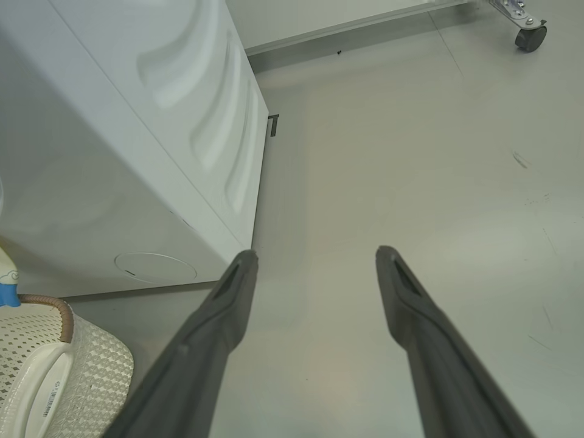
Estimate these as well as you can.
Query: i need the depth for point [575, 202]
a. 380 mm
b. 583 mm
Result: a
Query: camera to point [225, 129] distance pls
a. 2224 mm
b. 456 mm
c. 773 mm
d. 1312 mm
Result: b
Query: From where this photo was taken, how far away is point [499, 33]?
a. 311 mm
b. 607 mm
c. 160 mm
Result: b
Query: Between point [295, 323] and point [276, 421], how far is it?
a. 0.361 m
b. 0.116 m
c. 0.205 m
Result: b
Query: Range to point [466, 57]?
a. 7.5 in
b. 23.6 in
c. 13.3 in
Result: b
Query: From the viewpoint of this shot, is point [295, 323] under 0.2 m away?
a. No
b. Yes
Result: a
